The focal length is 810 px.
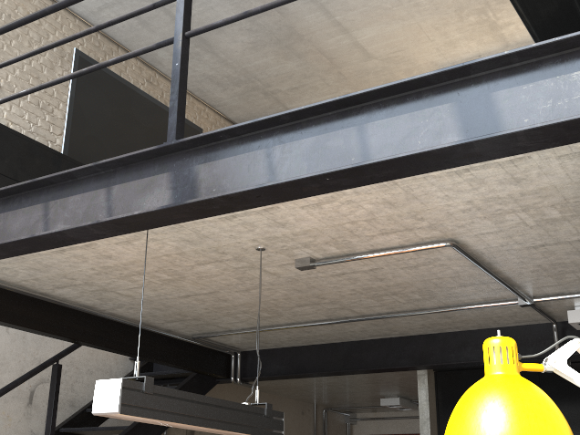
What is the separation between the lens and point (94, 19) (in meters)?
6.95

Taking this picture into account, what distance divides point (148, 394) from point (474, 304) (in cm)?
243

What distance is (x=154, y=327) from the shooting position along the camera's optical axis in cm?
551

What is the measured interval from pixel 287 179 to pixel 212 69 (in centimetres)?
556

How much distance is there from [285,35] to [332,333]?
293 centimetres

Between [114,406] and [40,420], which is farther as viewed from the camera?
[40,420]

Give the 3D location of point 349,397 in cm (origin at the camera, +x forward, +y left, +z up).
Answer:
(870, -63, -191)

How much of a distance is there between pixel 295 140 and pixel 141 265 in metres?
1.80

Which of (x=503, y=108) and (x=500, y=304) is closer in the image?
(x=503, y=108)

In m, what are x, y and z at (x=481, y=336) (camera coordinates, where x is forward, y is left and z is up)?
(5.36, -1.24, -0.78)

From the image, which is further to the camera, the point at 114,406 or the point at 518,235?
the point at 518,235

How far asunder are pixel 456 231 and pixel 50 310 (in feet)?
8.19

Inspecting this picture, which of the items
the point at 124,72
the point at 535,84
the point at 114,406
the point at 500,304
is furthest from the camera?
the point at 124,72

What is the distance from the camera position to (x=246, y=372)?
244 inches

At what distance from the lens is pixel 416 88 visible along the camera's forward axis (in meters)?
2.35

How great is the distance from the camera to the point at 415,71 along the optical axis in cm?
780

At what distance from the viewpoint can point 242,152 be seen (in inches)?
104

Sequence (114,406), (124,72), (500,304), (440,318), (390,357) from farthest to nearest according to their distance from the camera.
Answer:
(124,72), (390,357), (440,318), (500,304), (114,406)

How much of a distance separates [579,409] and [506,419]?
208 inches

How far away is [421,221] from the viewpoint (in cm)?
340

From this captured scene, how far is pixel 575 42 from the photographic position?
212 cm

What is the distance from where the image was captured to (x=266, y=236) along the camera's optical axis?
3618mm

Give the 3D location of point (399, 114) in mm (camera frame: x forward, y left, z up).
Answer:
(2366, -320, 301)
